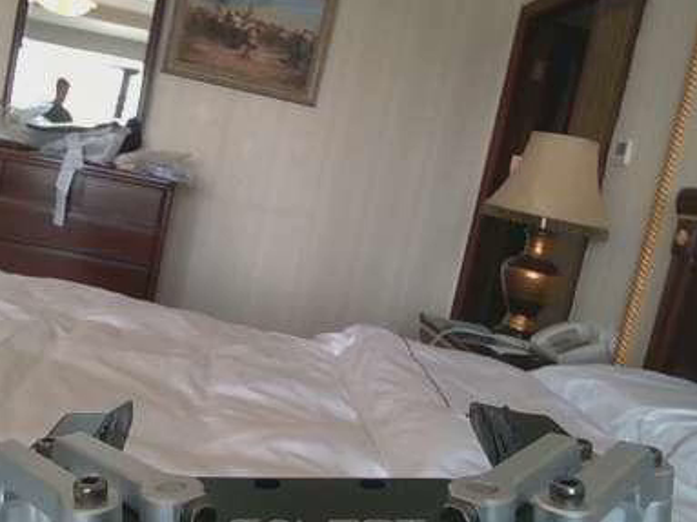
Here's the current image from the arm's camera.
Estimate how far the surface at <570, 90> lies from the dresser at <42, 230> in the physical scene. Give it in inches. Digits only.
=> 106.4
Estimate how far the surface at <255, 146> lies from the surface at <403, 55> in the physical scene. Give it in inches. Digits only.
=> 36.0
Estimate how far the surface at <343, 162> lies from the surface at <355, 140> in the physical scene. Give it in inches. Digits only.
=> 5.3
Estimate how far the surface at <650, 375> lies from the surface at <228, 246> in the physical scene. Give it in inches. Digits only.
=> 92.4
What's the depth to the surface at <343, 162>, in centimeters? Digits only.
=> 381.7
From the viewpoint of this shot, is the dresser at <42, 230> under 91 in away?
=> no
